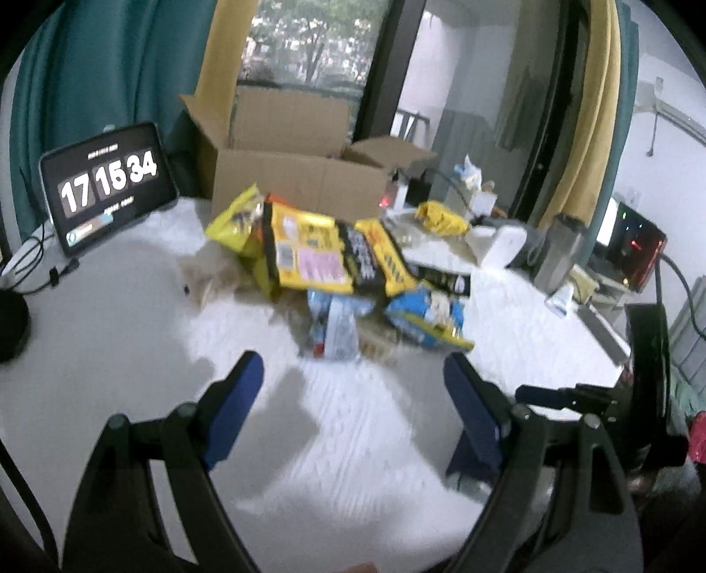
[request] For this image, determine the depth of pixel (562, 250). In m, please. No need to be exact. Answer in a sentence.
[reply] The estimated depth of pixel (562, 250) from the camera is 0.40m.
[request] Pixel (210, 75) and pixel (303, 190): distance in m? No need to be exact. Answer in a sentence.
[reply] The straight-line distance between pixel (210, 75) and pixel (303, 190) is 0.34m.
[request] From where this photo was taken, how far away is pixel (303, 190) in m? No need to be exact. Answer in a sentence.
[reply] Along the camera's viewing axis, pixel (303, 190) is 0.36m out.
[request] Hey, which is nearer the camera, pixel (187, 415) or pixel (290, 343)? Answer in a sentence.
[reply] When pixel (187, 415) and pixel (290, 343) are compared by distance to the camera, the closer is pixel (187, 415).
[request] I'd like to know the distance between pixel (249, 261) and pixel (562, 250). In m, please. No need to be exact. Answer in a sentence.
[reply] The Euclidean distance from pixel (249, 261) to pixel (562, 250) measures 0.53m.
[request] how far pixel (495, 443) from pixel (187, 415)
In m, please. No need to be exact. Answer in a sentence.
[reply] Pixel (495, 443) and pixel (187, 415) sit about 0.10m from each other.
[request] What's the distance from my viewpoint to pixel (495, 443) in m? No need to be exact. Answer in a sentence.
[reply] The estimated depth of pixel (495, 443) from the camera is 0.06m.
